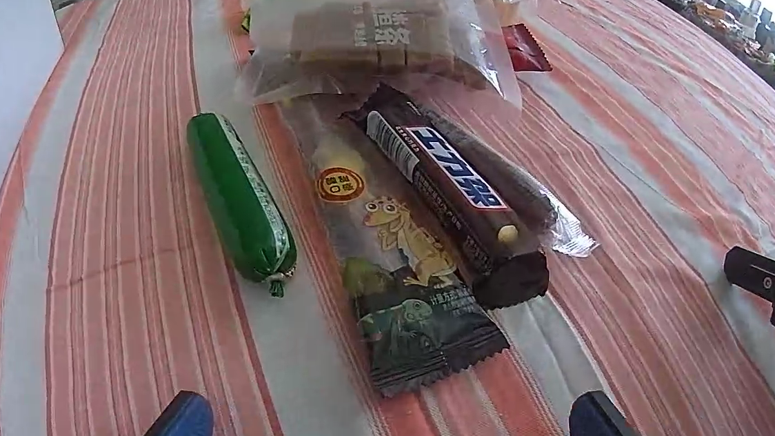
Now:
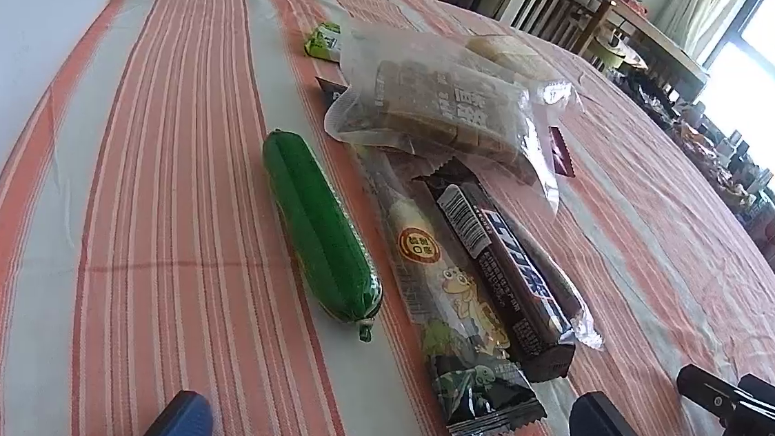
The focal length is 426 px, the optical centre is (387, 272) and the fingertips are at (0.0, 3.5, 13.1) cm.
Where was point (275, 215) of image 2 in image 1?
[201, 193]
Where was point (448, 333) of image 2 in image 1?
[368, 270]
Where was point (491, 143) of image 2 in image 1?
[419, 57]
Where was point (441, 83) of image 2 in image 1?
[357, 14]
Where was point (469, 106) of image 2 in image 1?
[390, 27]
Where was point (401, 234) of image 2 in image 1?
[320, 178]
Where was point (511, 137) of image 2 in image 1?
[442, 45]
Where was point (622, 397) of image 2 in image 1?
[630, 307]
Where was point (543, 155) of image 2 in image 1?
[493, 55]
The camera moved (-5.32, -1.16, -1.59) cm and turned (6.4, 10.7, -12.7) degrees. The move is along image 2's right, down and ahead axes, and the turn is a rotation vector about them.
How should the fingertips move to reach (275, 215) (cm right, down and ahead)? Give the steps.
Same point in image 1: (201, 193)
Lens distortion: large, but it has little effect on this depth
With the camera's turn undone = (201, 193) rotated by (-6.4, -10.7, 12.7) degrees = (122, 185)
Shift in x = 122 − 275 = -153 px
Pixels from centre = 122 − 387 = -265 px
Depth = (focal length × move right − pixels from centre × move ahead) / shift = (426 × (-5.32) − (-265) × (-1.59)) / (-153) = (-2266.32 − 421.35) / (-153) = -2687.67 / (-153) = 17.6 cm
Right of the camera ≈ -4.8 cm
Down from the camera ≈ -2.5 cm
Offset = (right, down, depth) − fingertips = (-4.8, -2.5, 17.6) − (0.0, 3.5, 13.1) = (-4.8, -6.0, 4.5) cm
Between the fingers? no
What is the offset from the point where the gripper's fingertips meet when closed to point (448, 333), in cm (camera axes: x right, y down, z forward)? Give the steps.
Same point in image 1: (368, 270)
Lens distortion: small
With the camera's turn undone = (368, 270) rotated by (-6.4, -10.7, 12.7) degrees = (283, 305)
Shift in x = 283 − 448 = -165 px
Pixels from centre = 283 − 387 = -104 px
Depth = (focal length × move right − pixels from centre × move ahead) / shift = (426 × (-5.32) − (-104) × (-1.59)) / (-165) = (-2266.32 − 165.36) / (-165) = -2431.68 / (-165) = 14.7 cm
Right of the camera = (x − centre x) × depth / focal length = (448 − 387) × 14.7 / 426 = 2.1 cm
Down from the camera = (y − centre y) × depth / focal length = (333 − 272) × 14.7 / 426 = 2.1 cm
Offset = (right, down, depth) − fingertips = (2.1, 2.1, 14.7) − (0.0, 3.5, 13.1) = (2.1, -1.4, 1.6) cm
Between the fingers? no
